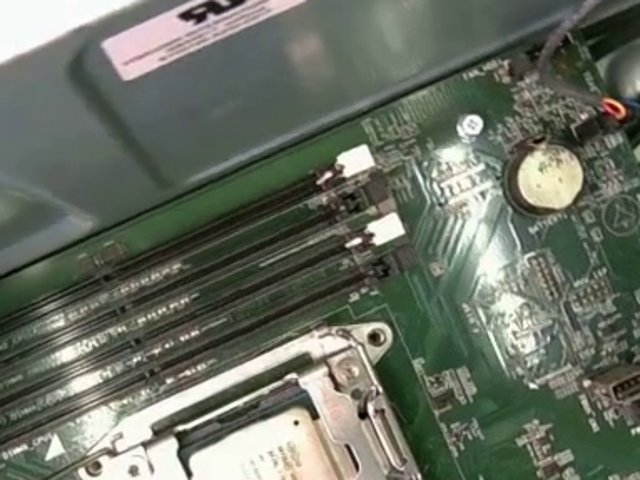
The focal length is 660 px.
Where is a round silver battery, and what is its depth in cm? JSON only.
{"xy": [545, 174], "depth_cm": 19.8}
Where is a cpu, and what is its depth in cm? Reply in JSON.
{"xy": [258, 470], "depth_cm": 19.6}
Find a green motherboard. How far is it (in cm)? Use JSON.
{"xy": [567, 447], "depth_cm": 20.7}
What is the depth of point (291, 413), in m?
0.196
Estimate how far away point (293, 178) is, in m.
0.200
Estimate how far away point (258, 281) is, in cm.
20.0
